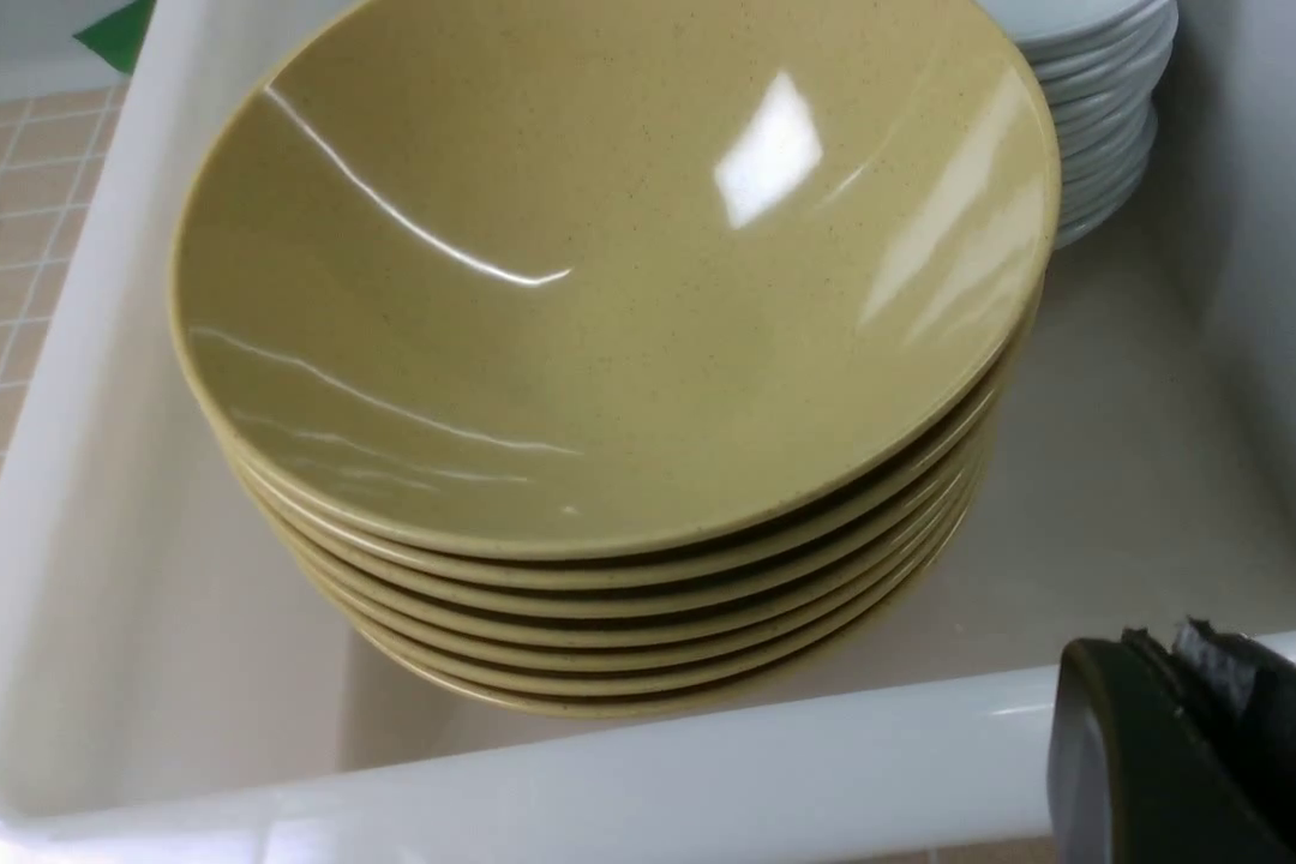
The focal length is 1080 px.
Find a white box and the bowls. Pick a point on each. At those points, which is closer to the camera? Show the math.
White box: at (690, 780), depth ≈ 21.4 cm
Bowls: at (618, 312), depth ≈ 36.0 cm
Compare the depths: 21.4 < 36.0
Closer to the camera: white box
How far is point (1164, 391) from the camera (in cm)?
42.0
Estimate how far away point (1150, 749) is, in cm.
8.9
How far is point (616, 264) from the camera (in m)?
0.362
